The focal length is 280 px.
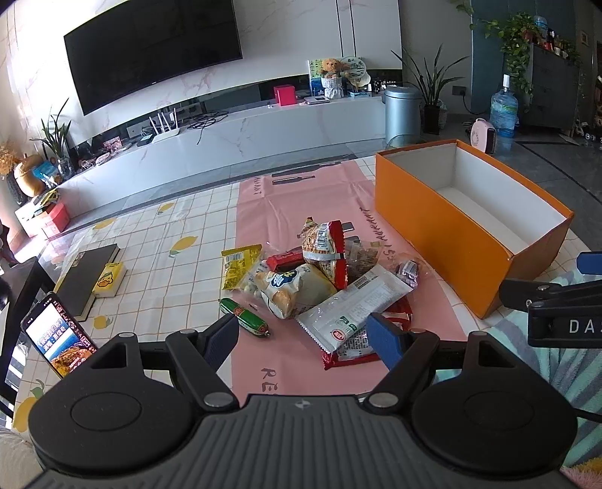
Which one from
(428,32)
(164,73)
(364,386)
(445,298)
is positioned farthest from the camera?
(428,32)

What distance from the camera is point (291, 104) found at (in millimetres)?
1708

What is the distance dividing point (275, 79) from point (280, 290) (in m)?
1.89

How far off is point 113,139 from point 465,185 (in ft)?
7.37

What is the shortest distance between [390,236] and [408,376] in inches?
16.03

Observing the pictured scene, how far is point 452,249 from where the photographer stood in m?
0.34

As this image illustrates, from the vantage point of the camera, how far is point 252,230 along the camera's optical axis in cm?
51.5

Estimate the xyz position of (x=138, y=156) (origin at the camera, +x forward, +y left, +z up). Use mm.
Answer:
(1570, 1107, 638)

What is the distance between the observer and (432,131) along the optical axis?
188.3 cm

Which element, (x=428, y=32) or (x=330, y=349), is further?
(x=428, y=32)

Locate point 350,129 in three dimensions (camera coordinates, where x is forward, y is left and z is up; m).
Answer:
(1.774, -0.325, 0.839)

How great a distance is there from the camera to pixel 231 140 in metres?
1.67

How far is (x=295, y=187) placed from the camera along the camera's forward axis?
609 mm

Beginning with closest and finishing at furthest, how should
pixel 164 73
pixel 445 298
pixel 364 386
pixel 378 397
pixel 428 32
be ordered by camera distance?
1. pixel 378 397
2. pixel 364 386
3. pixel 445 298
4. pixel 164 73
5. pixel 428 32

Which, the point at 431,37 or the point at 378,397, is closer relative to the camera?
the point at 378,397

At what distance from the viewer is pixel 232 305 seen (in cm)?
36.4

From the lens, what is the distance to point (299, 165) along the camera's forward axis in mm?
1642

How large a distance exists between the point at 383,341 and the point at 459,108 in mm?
2703

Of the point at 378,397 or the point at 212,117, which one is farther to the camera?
the point at 212,117

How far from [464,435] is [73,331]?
37.6 centimetres

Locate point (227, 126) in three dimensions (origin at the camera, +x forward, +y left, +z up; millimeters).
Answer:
(1610, 483, 792)

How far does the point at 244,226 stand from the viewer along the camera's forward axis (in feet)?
1.73

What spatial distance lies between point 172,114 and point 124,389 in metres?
2.06
